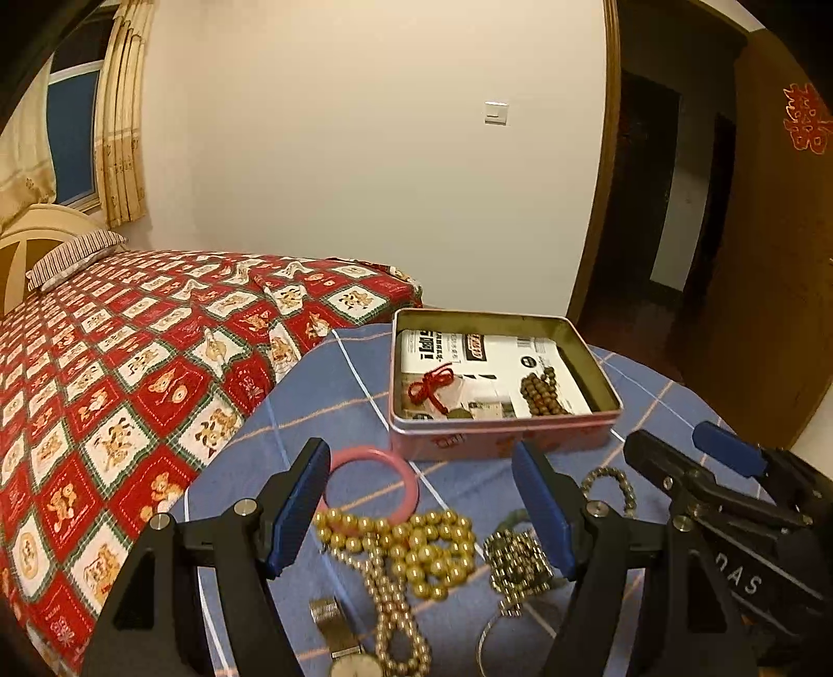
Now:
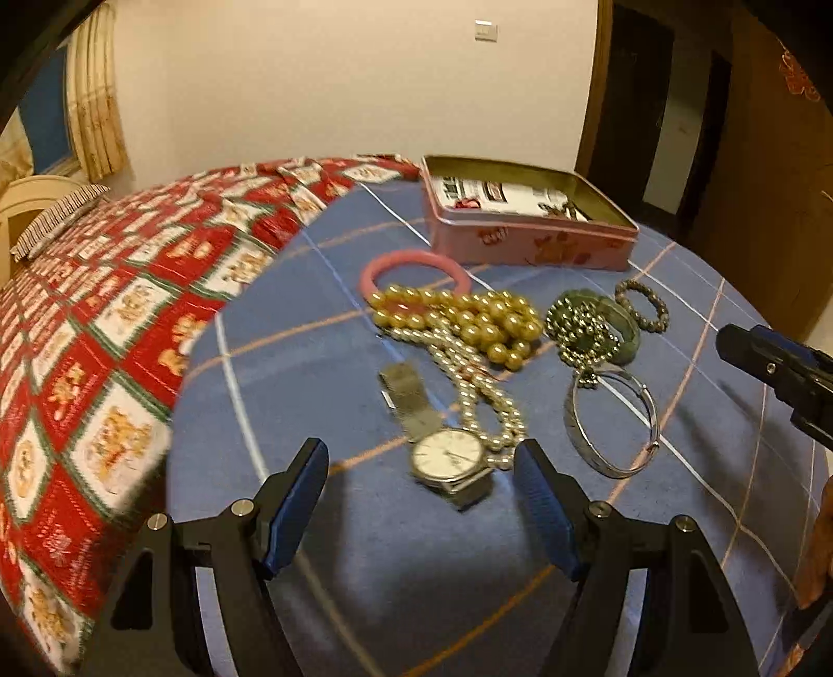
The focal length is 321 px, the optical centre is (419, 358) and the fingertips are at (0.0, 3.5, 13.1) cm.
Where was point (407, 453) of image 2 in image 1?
[328, 664]
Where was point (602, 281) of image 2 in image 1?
[573, 467]
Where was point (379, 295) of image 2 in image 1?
[321, 516]
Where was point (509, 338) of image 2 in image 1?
[435, 577]
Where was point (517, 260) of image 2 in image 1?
[478, 455]
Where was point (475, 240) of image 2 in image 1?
[430, 444]
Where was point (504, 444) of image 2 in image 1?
[408, 670]
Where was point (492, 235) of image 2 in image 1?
[448, 440]
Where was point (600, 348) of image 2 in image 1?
[528, 584]
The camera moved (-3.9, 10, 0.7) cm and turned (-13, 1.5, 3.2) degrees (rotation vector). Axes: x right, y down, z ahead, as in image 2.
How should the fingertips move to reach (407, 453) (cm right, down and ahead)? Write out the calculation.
Match in image 1: (328, 664)
Lens distortion: too large to triangulate
Depth by eye ≈ 13.8 cm
Right of the camera = (x - centre x) × depth / focal length = (407 - 419) × 13.8 / 321 = -0.5 cm
Down from the camera = (y - centre y) × depth / focal length = (453 - 358) × 13.8 / 321 = 4.1 cm
From the fingertips = (right, down, depth) - fingertips = (-0.5, 4.1, 13.8) - (0.0, 3.5, 13.1) = (-0.5, 0.6, 0.7) cm
Between the fingers? maybe
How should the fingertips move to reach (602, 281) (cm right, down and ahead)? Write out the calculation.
Match in image 1: (573, 467)
Lens distortion: too large to triangulate
Depth by eye ≈ 24.5 cm
Right of the camera ≈ 16.1 cm
Down from the camera ≈ -6.8 cm
From the fingertips = (right, down, depth) - fingertips = (16.1, -6.8, 24.5) - (0.0, 3.5, 13.1) = (16.1, -10.3, 11.4) cm
Between the fingers? no
